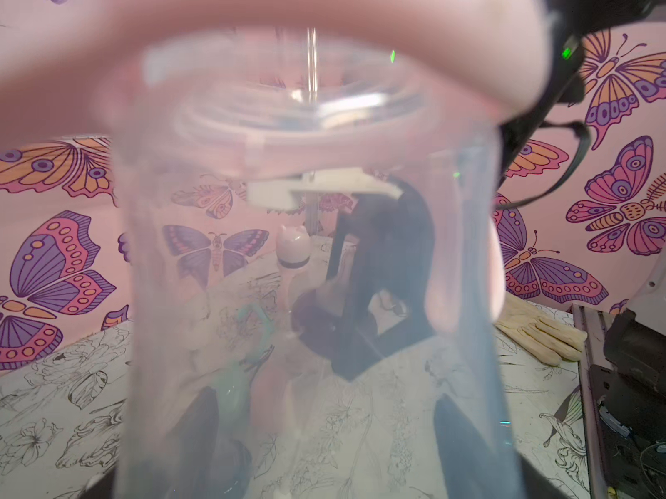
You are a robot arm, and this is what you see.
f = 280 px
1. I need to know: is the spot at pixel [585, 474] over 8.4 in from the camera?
Yes
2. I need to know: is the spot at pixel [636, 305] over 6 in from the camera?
Yes
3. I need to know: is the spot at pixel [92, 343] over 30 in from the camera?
No
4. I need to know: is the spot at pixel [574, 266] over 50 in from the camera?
No
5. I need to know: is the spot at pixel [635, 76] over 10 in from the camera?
Yes
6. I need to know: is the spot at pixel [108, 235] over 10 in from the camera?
Yes
